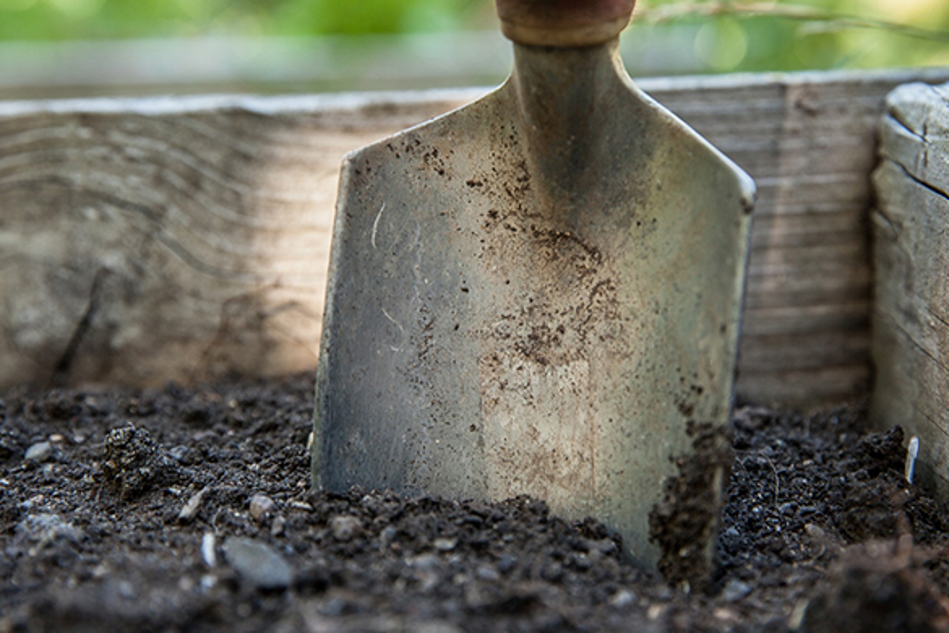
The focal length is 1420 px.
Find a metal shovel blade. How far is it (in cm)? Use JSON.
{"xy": [542, 307], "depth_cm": 31.7}
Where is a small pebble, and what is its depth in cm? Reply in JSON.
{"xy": [258, 564], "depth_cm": 27.3}
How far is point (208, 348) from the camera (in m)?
0.40
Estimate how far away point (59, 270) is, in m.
0.40
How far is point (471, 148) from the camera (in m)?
0.32
